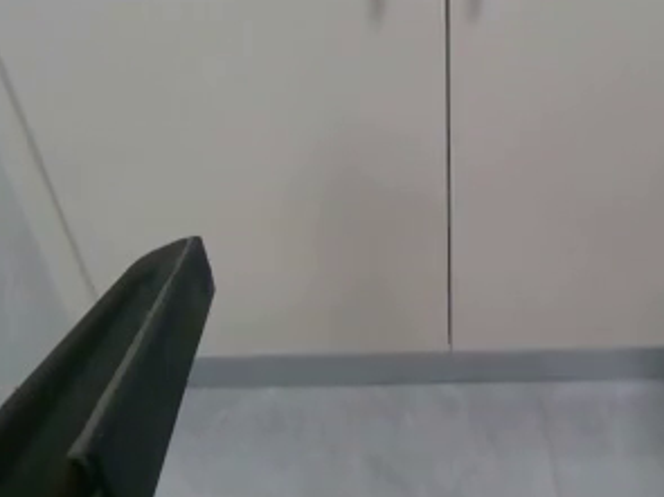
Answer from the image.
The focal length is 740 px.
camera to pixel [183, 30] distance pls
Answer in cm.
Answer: 67.3 cm
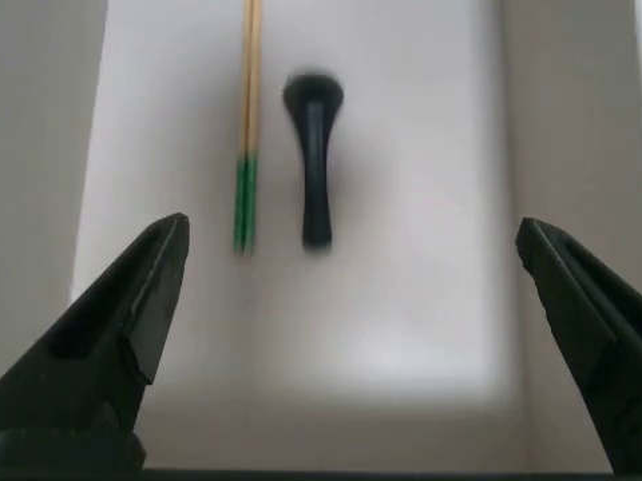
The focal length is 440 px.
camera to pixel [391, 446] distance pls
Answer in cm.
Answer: 30.5 cm
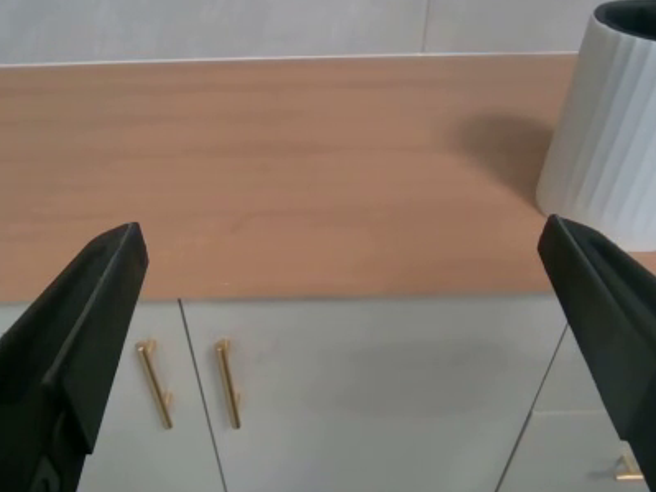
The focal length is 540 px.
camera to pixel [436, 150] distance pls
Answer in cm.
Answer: 69.5 cm
